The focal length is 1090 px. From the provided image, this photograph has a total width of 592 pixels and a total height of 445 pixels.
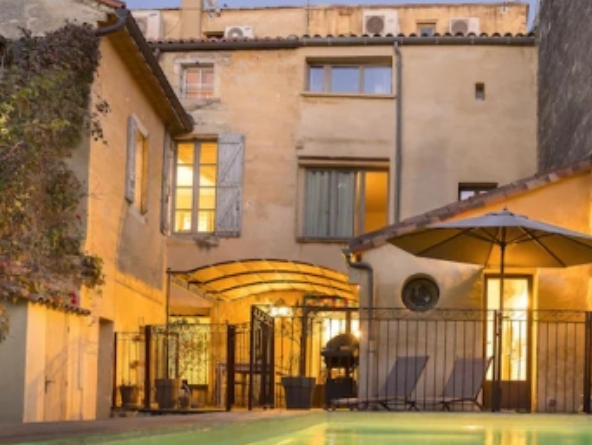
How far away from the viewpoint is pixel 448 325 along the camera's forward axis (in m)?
14.1

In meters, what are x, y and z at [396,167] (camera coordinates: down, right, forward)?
(-0.96, 1.76, 19.01)

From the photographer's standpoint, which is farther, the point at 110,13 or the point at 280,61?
the point at 280,61

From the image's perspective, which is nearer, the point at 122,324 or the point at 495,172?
the point at 122,324

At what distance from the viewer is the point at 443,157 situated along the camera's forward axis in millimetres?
19044

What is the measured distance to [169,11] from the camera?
984 inches

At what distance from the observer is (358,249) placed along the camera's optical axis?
1416 centimetres

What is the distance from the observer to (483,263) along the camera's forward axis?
1264cm

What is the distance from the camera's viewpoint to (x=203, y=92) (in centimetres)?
1951

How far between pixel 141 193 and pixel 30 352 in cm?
579

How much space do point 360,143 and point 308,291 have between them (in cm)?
336

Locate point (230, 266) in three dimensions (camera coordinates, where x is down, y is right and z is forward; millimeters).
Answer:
(744, -1101, 18624)

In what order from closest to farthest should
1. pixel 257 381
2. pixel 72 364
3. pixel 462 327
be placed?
pixel 72 364 < pixel 462 327 < pixel 257 381

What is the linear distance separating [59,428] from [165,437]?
542 millimetres

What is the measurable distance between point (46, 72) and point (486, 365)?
231 inches

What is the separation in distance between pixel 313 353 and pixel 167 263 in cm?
300

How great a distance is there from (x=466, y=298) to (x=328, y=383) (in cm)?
218

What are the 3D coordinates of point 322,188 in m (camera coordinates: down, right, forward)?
(-0.60, 0.46, 19.18)

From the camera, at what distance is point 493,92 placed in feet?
63.2

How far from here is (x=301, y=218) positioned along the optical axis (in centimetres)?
1905

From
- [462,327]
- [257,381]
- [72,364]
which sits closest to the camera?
[72,364]

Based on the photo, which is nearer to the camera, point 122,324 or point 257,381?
point 122,324

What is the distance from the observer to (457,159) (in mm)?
19071
